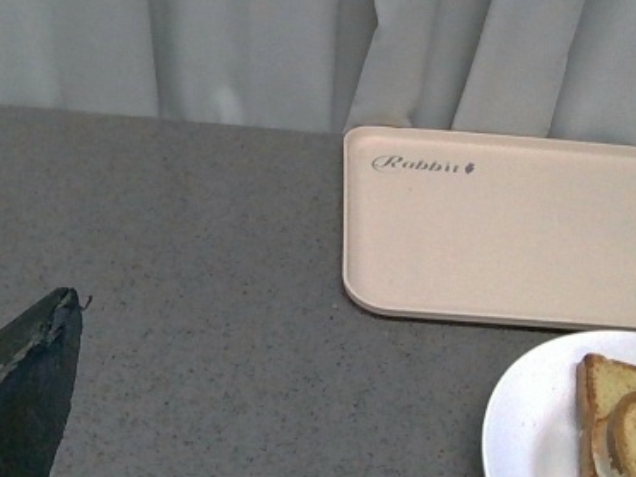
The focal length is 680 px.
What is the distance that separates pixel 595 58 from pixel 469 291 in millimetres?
290

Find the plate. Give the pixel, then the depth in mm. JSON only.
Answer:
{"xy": [527, 453], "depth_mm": 390}

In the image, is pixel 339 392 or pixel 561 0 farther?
pixel 561 0

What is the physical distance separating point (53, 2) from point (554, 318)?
1.719 ft

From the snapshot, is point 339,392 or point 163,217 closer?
point 339,392

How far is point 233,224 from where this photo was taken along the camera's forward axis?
0.567 metres

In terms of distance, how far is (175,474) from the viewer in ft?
1.252

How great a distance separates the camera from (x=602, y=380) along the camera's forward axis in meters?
0.414

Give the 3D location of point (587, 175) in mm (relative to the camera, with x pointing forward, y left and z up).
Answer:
(677, -265, 63)

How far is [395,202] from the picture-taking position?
23.94 inches

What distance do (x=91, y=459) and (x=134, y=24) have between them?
41.7 centimetres

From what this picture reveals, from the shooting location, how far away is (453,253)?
0.557 meters

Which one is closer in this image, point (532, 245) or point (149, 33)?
point (532, 245)

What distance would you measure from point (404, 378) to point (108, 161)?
1.143ft

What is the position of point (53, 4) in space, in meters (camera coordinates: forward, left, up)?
(0.630, 0.254, 0.224)

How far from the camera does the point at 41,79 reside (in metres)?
0.681

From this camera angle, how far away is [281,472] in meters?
0.388

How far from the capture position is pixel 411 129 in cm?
68.9
